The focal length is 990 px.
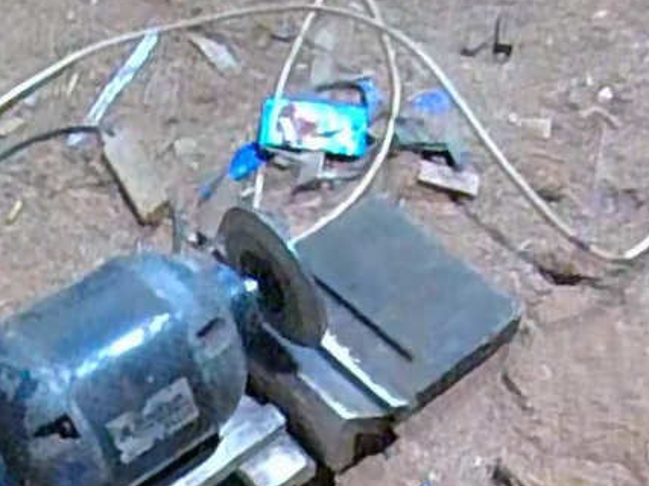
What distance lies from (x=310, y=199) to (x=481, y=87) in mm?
275

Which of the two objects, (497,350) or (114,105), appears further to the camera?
(114,105)

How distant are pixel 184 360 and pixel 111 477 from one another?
87 millimetres

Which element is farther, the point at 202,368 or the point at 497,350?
the point at 497,350

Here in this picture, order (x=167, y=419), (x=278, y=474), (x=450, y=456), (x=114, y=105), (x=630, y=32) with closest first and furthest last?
(x=167, y=419) < (x=278, y=474) < (x=450, y=456) < (x=114, y=105) < (x=630, y=32)

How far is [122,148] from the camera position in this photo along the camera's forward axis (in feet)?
3.413

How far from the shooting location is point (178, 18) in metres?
1.207

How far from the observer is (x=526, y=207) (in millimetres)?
1029

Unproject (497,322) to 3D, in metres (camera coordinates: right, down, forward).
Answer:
(0.156, 0.072, 0.901)

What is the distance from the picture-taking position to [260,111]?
1100 millimetres

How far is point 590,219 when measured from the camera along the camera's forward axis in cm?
102.7

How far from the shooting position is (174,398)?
0.634m

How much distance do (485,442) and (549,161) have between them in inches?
14.29

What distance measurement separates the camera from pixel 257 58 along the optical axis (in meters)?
1.197

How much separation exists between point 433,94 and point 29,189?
1.475 feet

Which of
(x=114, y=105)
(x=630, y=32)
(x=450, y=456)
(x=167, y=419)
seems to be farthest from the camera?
(x=630, y=32)

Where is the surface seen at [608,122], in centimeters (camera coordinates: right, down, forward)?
(31.7, -13.5, 112.3)

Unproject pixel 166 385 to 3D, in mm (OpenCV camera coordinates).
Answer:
(-101, 91, 630)

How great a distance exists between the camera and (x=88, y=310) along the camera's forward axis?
0.641m

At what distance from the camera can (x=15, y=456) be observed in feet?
2.033

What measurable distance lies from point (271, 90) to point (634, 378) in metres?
0.512

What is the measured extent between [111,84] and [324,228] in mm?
349

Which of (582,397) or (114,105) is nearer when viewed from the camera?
(582,397)
